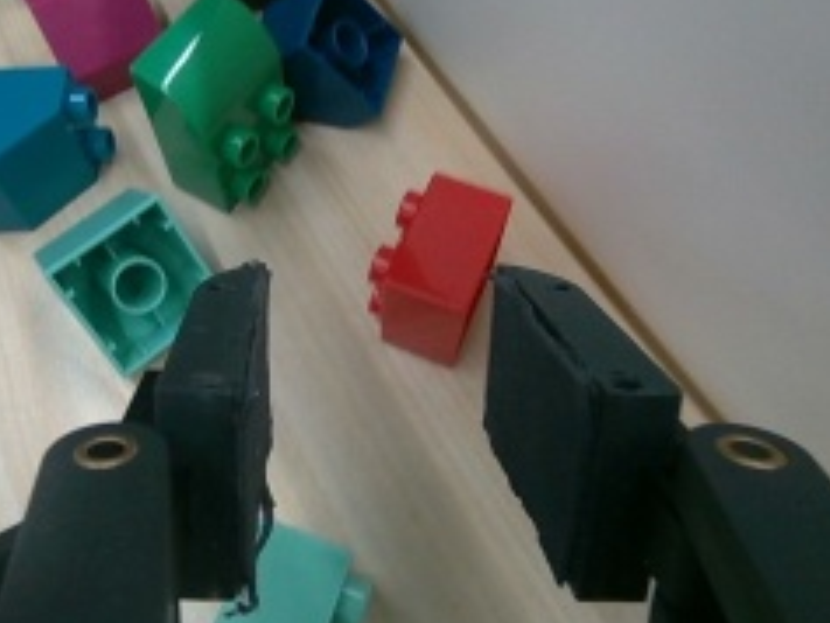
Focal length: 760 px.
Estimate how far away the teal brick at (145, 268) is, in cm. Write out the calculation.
Physical size ≈ 3.2 cm
Edges: (77, 320), (186, 238)
Size in pixels = √((186 − 77)² + (320 − 238)²) = 136 px
Depth = focal length × physical size / size in pixels = 760 × 3.2 / 136 = 17.9 cm
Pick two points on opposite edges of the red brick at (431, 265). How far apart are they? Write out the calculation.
Physical size ≈ 4.3 cm
Edges: (400, 348), (465, 178)
Size in pixels = √((465 − 400)² + (348 − 178)²) = 182 px
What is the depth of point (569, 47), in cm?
15.9
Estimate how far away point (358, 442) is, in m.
0.178
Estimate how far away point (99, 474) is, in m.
0.066
